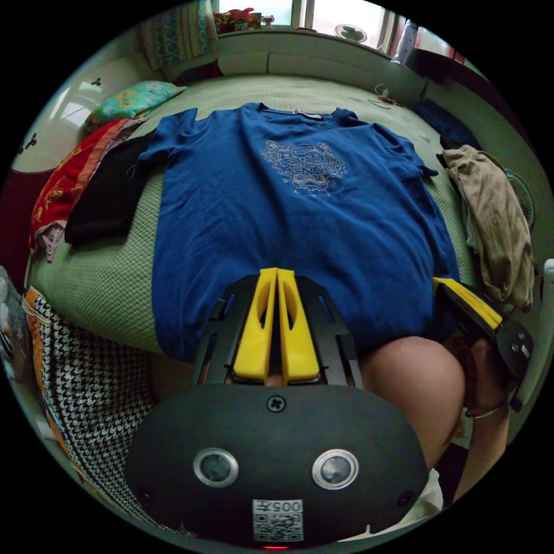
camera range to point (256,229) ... 6.8 in
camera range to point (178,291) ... 6.3 in
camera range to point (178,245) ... 6.7 in
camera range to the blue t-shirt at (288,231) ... 6.8 in
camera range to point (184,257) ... 6.5 in
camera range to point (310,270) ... 6.5 in
